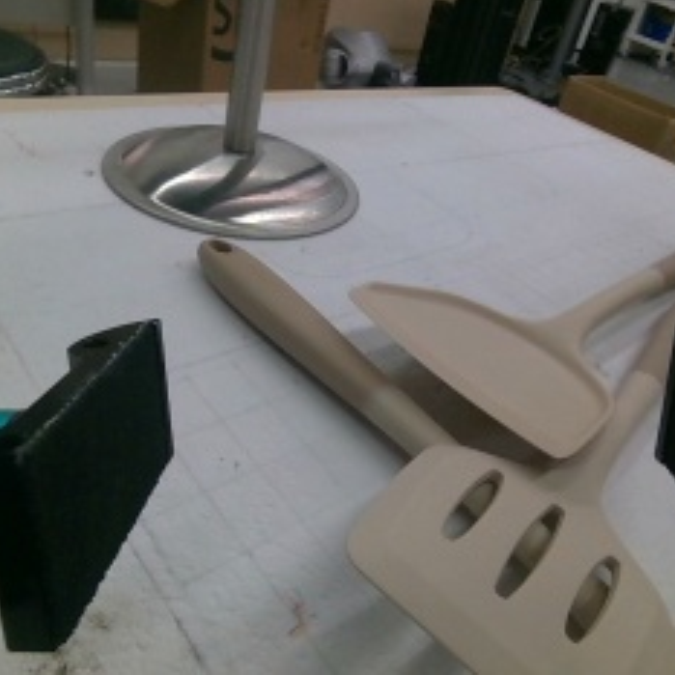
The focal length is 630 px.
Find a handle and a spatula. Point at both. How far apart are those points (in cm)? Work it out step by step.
Handle: pixel (247, 285), depth ≈ 26.2 cm
Spatula: pixel (508, 360), depth ≈ 24.7 cm
Gap in the image plane ≈ 10.9 cm
Depth gap = 26.2 − 24.7 = 1.5 cm
Distance = √(gap in the image plane² + depth gap²) = √(10.9² + 1.5²) = 11.0 cm
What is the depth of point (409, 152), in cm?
47.9
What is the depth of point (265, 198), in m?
0.35
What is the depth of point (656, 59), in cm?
381.3
